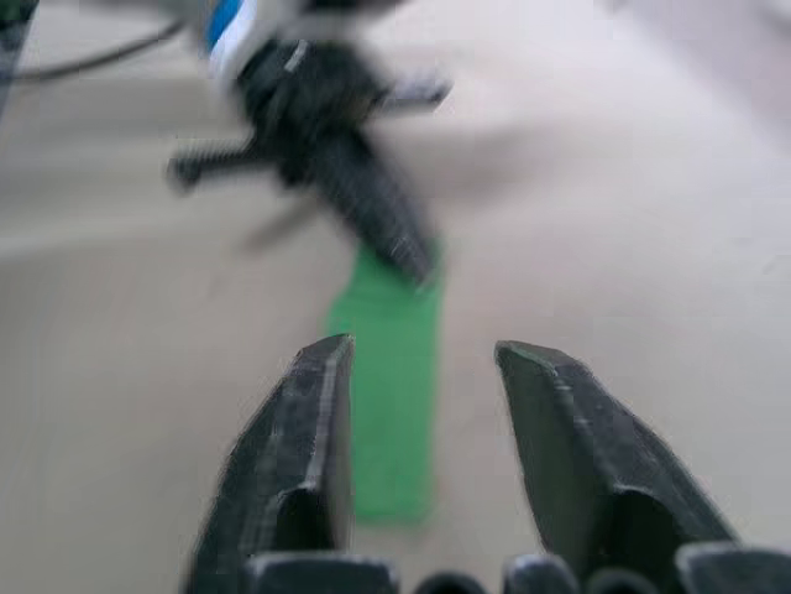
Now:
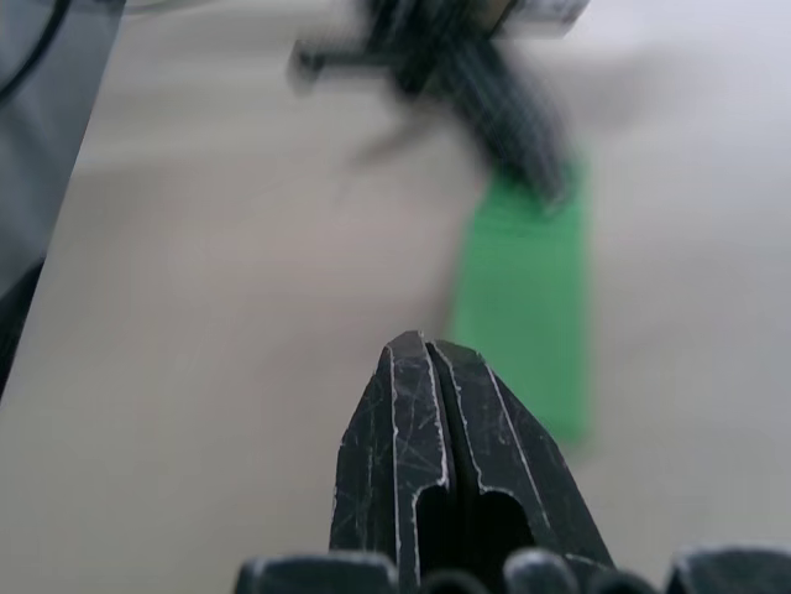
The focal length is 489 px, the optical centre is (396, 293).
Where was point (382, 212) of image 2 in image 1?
[256, 303]
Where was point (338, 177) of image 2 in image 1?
[216, 266]
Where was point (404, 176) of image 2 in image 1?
[280, 263]
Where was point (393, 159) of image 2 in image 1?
[271, 244]
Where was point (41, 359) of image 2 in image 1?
out of view
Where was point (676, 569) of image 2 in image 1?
on the gripper
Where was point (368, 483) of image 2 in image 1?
on the gripper
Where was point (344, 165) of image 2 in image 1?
[223, 253]
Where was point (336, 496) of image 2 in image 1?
on the gripper
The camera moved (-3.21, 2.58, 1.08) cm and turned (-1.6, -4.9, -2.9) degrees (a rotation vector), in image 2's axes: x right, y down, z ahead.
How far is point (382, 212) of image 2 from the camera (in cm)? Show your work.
Same point in image 1: (256, 303)
Lens distortion: small
With the camera's turn undone = (256, 303) rotated by (1.6, 4.9, 2.9) degrees = (300, 283)
Disparity in x = 300 - 382 = -82 px
Pixels from centre = 300 - 396 = -96 px
Depth = (focal length × move right - pixels from centre × move ahead) / disparity = (489 × (-3.21) - (-96) × 1.08) / (-82) = (-1569.69 - (-103.68)) / (-82) = -1466.01 / (-82) = 17.9 cm
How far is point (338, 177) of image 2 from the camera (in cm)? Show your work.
Same point in image 1: (216, 266)
Lens distortion: small
With the camera's turn undone = (216, 266) rotated by (1.6, 4.9, 2.9) degrees = (264, 245)
Disparity in x = 264 - 338 = -74 px
Pixels from centre = 264 - 396 = -132 px
Depth = (focal length × move right - pixels from centre × move ahead) / disparity = (489 × (-3.21) - (-132) × 1.08) / (-74) = (-1569.69 - (-142.56)) / (-74) = -1427.13 / (-74) = 19.3 cm
